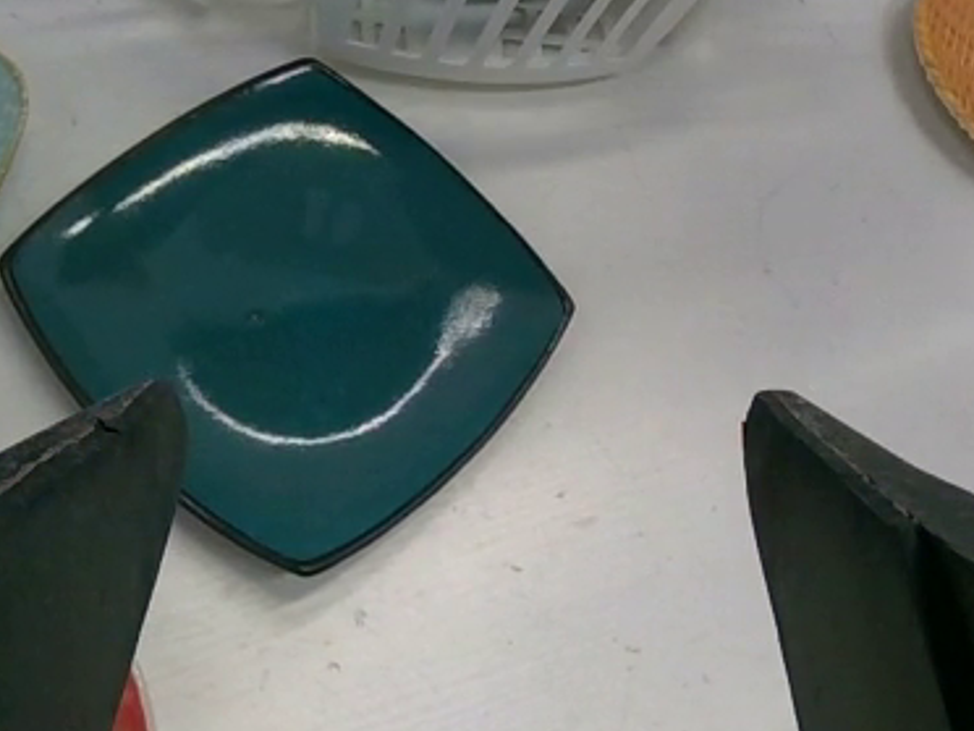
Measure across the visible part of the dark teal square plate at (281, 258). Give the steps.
Real span ≈ 18.2 cm
Edge pixels: (134, 151), (452, 469)
Span in pixels = √((452 − 134)² + (469 − 151)²) = 450 px
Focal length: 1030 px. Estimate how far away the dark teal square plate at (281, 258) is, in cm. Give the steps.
Depth = focal length × real span / span in pixels = 1030 × 18.2 / 450 = 41.7 cm
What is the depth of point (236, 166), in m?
0.429
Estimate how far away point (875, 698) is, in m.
0.098
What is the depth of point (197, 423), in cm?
38.1
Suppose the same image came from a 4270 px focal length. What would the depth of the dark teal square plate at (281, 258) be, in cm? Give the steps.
Depth = focal length × real span / span in pixels = 4270 × 18.2 / 450 = 172.7 cm
